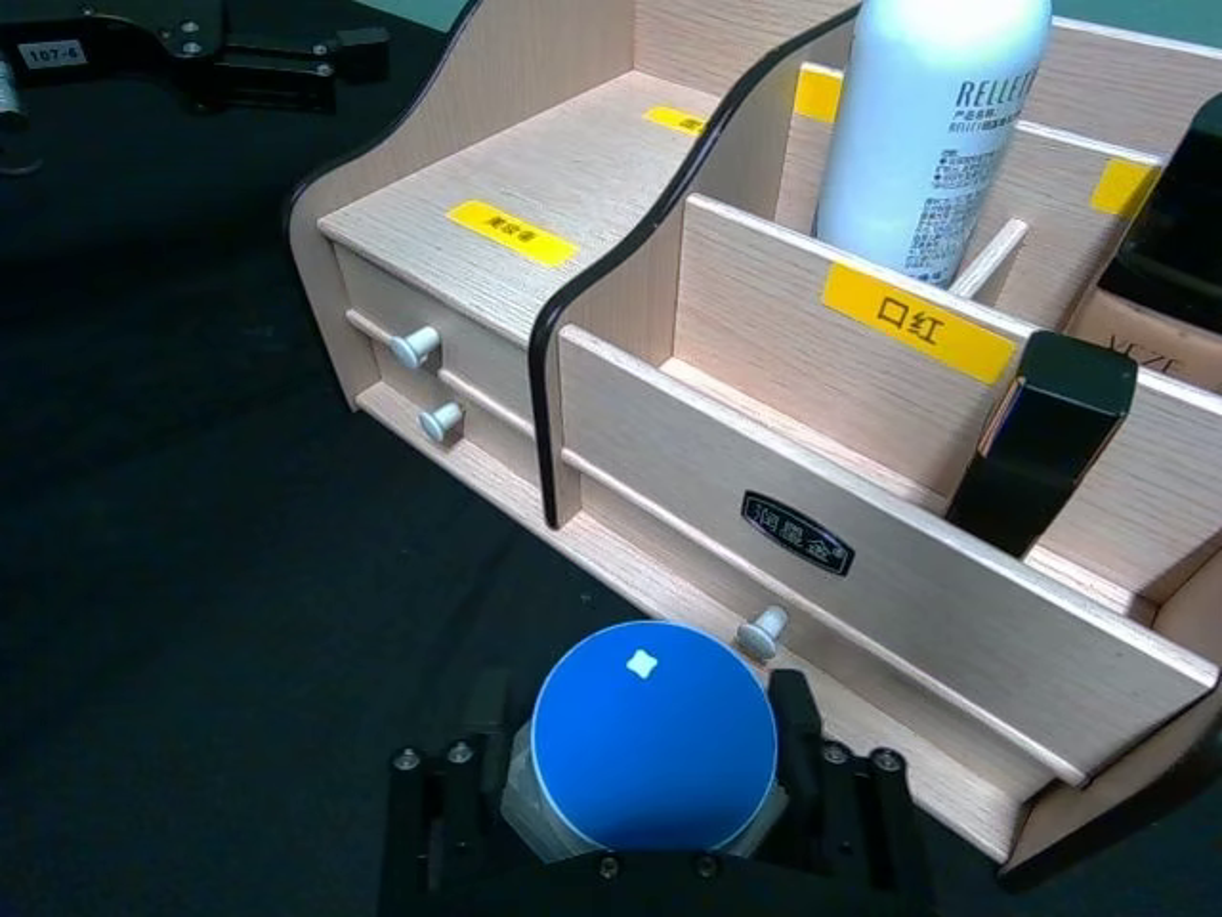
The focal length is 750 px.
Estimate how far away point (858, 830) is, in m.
0.125
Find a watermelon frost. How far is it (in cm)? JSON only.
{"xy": [653, 747], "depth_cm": 16.0}
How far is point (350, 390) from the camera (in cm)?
30.2
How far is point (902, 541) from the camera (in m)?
0.161
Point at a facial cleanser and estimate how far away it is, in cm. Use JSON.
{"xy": [936, 125], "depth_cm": 17.6}
